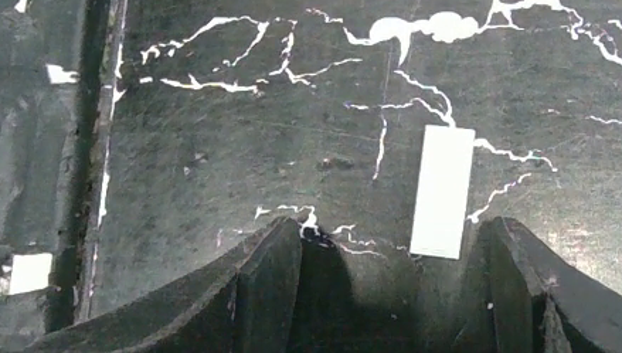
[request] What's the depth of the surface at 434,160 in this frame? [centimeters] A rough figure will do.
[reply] Approx. 15 centimeters
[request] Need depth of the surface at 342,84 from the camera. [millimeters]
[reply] Approx. 164 millimeters
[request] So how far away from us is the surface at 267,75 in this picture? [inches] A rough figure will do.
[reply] Approx. 7 inches
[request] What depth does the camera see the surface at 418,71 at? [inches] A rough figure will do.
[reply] Approx. 6 inches
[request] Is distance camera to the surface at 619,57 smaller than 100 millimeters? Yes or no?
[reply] No
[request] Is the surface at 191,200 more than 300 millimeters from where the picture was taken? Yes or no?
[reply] No
